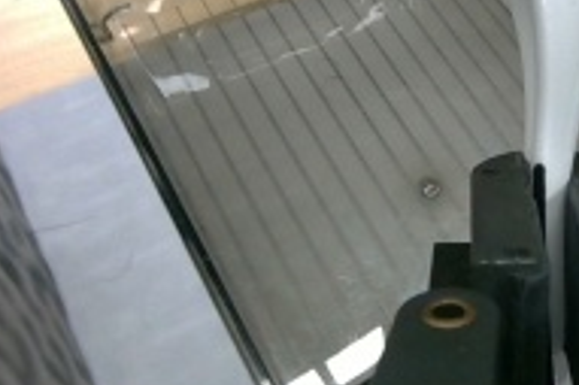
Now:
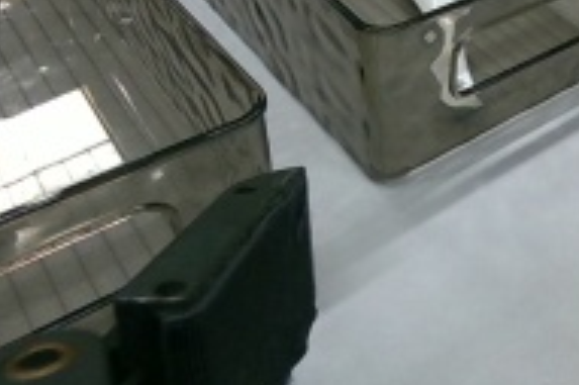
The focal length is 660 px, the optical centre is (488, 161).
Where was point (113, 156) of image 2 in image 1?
out of view
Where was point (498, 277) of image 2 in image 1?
out of view
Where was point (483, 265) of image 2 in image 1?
out of view
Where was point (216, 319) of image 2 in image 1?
on the gripper
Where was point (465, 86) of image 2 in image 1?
out of view
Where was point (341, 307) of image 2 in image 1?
out of view
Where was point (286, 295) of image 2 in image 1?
on the gripper
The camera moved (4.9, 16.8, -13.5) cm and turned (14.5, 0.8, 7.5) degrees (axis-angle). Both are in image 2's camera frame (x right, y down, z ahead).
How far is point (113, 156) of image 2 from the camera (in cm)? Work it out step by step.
Match in image 1: out of view, so can't triangulate
Estimated depth ≈ 26.4 cm
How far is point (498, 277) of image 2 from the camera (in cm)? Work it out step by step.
Match in image 1: out of view, so can't triangulate
Estimated depth ≈ 24.4 cm
